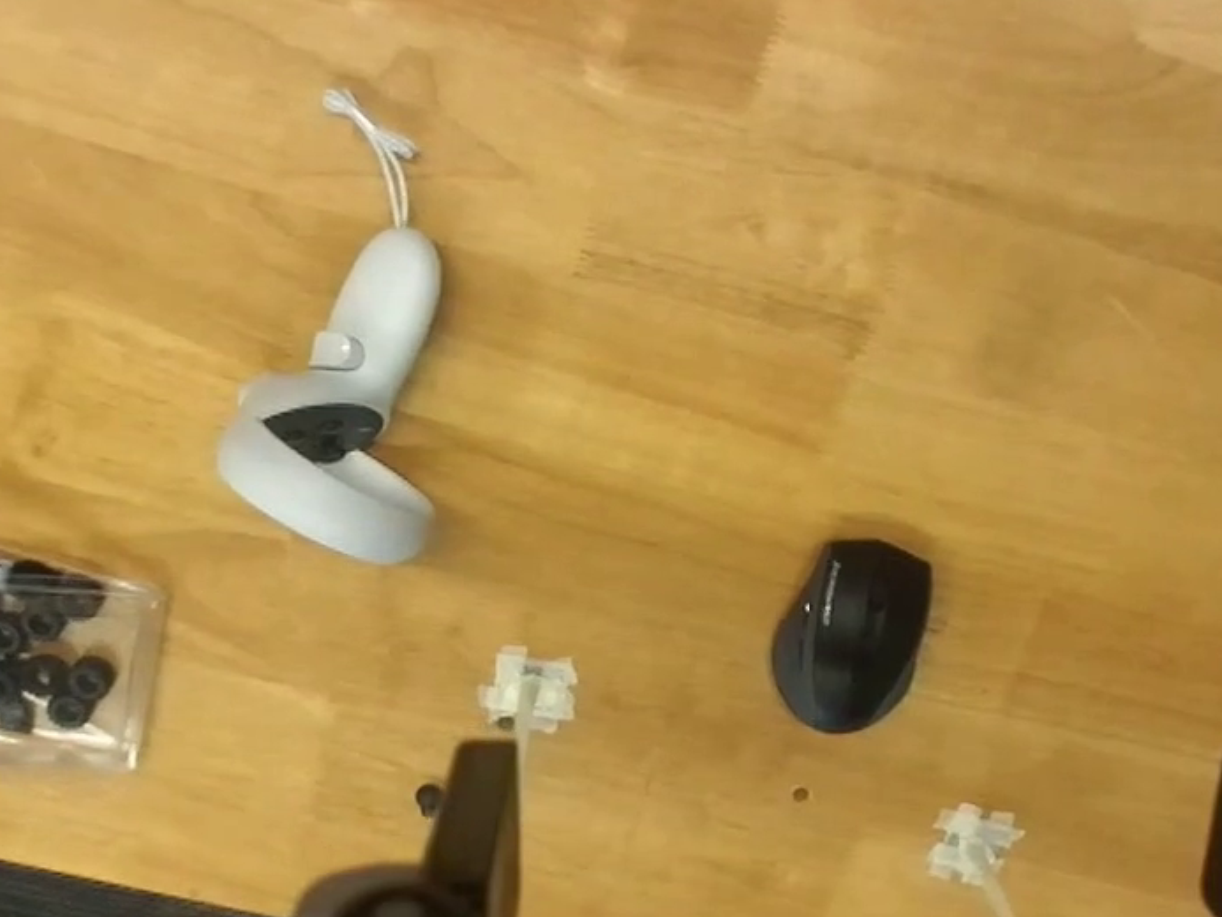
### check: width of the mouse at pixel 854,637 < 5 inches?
Yep.

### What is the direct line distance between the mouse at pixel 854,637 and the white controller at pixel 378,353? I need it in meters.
Around 0.254 meters.

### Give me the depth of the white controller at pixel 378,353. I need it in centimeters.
Around 54.5 centimeters.

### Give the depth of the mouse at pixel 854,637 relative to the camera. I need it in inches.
Around 24.1 inches.

